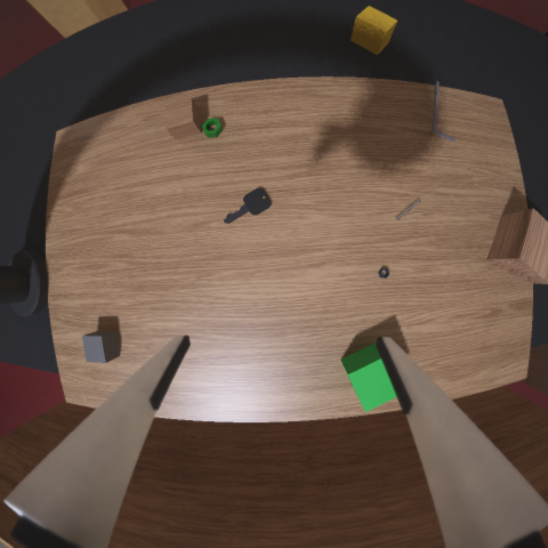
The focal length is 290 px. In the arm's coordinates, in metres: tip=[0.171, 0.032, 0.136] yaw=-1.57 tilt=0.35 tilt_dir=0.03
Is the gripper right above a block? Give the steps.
Block: pixel (369, 377)
Going straight down, the gripper lands at: (290, 294)
Offset right in the image: about 0.072 m
Offset up in the image: about -0.070 m
Image right, in the arm's axes = (cos(yaw), sin(yaw)) = (cos(-1.57), sin(-1.57)) = (0.001, -1.000)
Image up, in the arm's axes = (-sin(yaw), cos(yaw)) = (1.000, 0.001)
Move = offset right * image right + offset up * image up = 0.072 * (0.001, -1.000) + (-0.070) * (1.000, 0.001) = (-0.070, -0.072) m
Goal = tip + move = (0.171, 0.032) + (-0.070, -0.072) = (0.101, -0.040) m
Length of the move = sqrt((-0.070)^2 + (-0.072)^2) = 0.100 m
Lined up (within 0.02 m)? 0.100 >= 0.02, so no
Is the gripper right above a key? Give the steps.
Key: pixel (251, 204)
Going straight down, the gripper lands at: (290, 294)
Offset right in the image: about -0.039 m
Offset up in the image: about 0.089 m
Image right, in the arm's axes = (cos(yaw), sin(yaw)) = (cos(-1.57), sin(-1.57)) = (0.001, -1.000)
Image up, in the arm's axes = (-sin(yaw), cos(yaw)) = (1.000, 0.001)
Move = offset right * image right + offset up * image up = -0.039 * (0.001, -1.000) + 0.089 * (1.000, 0.001) = (0.089, 0.039) m
Goal = tip + move = (0.171, 0.032) + (0.089, 0.039) = (0.260, 0.071) m
Length of the move = sqrt(0.089^2 + 0.039^2) = 0.097 m
Lined up (within 0.02 m)? 0.097 >= 0.02, so no
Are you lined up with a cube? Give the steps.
Cube: pixel (525, 247)
Going straight down, the gripper lands at: (290, 294)
Offset right in the image: about 0.237 m
Offset up in the image: about 0.051 m
Image right, in the arm's axes = (cos(yaw), sin(yaw)) = (cos(-1.57), sin(-1.57)) = (0.001, -1.000)
Image up, in the arm's axes = (-sin(yaw), cos(yaw)) = (1.000, 0.001)
Move = offset right * image right + offset up * image up = 0.237 * (0.001, -1.000) + 0.051 * (1.000, 0.001) = (0.051, -0.237) m
Goal = tip + move = (0.171, 0.032) + (0.051, -0.237) = (0.222, -0.205) m
Length of the move = sqrt(0.051^2 + (-0.237)^2) = 0.242 m
Lined up (within 0.02 m)? 0.242 >= 0.02, so no
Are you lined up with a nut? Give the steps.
Nut: pixel (209, 125)
Going straight down, the gripper lands at: (290, 294)
Offset right in the image: about -0.090 m
Offset up in the image: about 0.183 m
Image right, in the arm's axes = (cos(yaw), sin(yaw)) = (cos(-1.57), sin(-1.57)) = (0.001, -1.000)
Image up, in the arm's axes = (-sin(yaw), cos(yaw)) = (1.000, 0.001)
Move = offset right * image right + offset up * image up = -0.090 * (0.001, -1.000) + 0.183 * (1.000, 0.001) = (0.183, 0.090) m
Goal = tip + move = (0.171, 0.032) + (0.183, 0.090) = (0.354, 0.122) m
Length of the move = sqrt(0.183^2 + 0.090^2) = 0.204 m
Lined up (within 0.02 m)? 0.204 >= 0.02, so no
